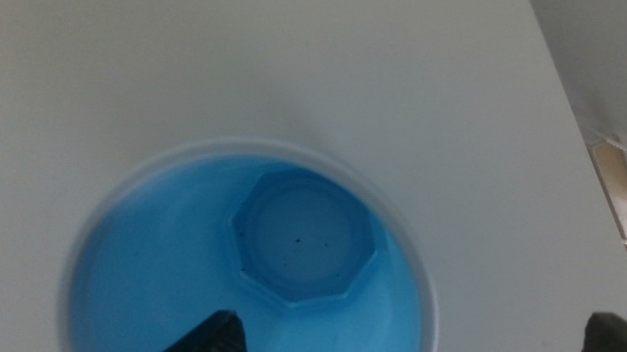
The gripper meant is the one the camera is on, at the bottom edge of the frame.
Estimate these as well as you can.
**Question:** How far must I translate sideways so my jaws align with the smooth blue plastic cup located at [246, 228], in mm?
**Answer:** Left: 54 millimetres.

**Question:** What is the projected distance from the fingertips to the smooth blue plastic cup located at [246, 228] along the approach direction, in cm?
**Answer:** 7.3 centimetres.

